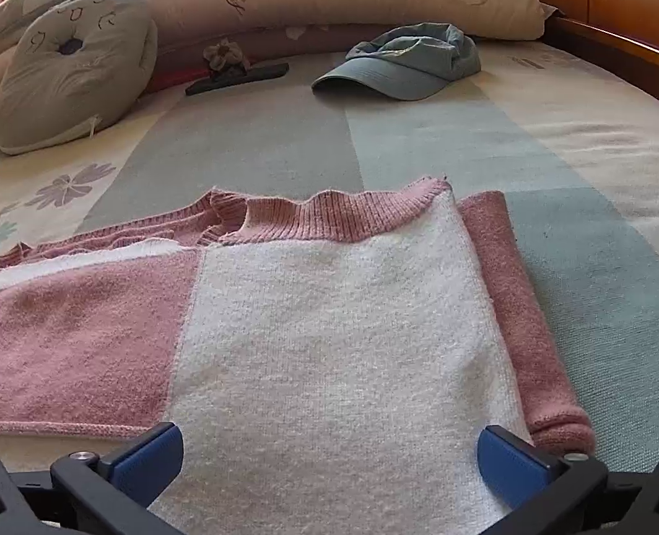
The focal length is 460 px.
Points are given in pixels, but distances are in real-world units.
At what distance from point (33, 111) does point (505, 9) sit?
72.5cm

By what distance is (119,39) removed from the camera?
21.47 inches

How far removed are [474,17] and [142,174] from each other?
0.55 metres

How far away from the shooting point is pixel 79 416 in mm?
148

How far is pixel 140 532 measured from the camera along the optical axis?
0.194ft

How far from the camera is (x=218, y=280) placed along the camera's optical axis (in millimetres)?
218

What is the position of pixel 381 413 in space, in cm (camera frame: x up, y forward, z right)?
(-5.1, 15.7, 1.9)

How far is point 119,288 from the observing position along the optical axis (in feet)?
0.72

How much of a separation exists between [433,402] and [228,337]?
87mm

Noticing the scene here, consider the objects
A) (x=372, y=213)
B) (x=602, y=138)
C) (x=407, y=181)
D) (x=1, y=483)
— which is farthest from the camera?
(x=602, y=138)

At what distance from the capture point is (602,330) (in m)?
0.20

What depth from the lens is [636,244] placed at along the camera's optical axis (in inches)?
10.14

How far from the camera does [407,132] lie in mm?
433

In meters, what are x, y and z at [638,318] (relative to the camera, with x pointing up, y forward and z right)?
(-0.022, 0.205, 0.164)

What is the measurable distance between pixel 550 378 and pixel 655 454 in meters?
0.06

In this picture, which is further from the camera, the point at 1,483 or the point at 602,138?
the point at 602,138

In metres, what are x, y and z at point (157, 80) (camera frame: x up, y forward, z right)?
(0.319, 0.693, -0.283)

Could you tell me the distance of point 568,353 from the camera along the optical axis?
0.636ft

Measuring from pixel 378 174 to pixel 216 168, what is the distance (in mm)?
150

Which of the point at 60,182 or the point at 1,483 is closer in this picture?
the point at 1,483

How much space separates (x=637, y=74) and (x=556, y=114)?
12.60 inches

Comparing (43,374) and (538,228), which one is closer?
(43,374)

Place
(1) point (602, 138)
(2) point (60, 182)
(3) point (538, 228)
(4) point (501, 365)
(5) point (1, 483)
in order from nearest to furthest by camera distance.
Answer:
(5) point (1, 483) → (4) point (501, 365) → (3) point (538, 228) → (1) point (602, 138) → (2) point (60, 182)
